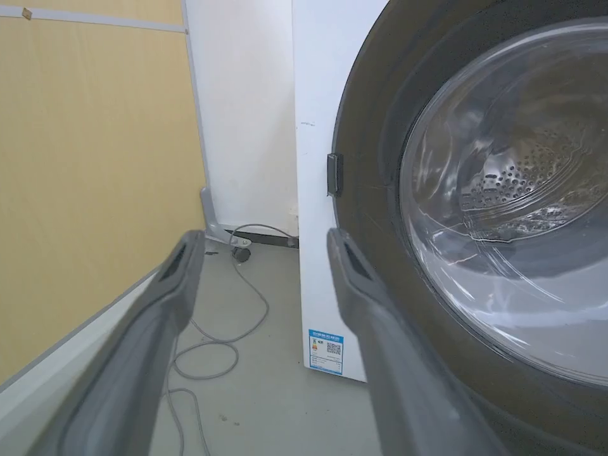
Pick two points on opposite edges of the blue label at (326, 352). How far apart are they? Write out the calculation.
Actual span ≈ 7.1 cm
Opposite edges: (308, 351), (343, 353)
Apparent span = √((343 − 308)² + (353 − 351)²) = 35 px
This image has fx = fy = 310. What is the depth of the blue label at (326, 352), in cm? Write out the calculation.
Distance = focal length × actual span / apparent span = 310 × 7.1 / 35 = 62.9 cm
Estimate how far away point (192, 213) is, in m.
1.146
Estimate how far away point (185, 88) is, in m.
1.018
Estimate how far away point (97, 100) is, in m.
0.743
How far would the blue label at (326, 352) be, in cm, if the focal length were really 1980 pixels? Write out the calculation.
Distance = focal length × actual span / apparent span = 1980 × 7.1 / 35 = 401.7 cm
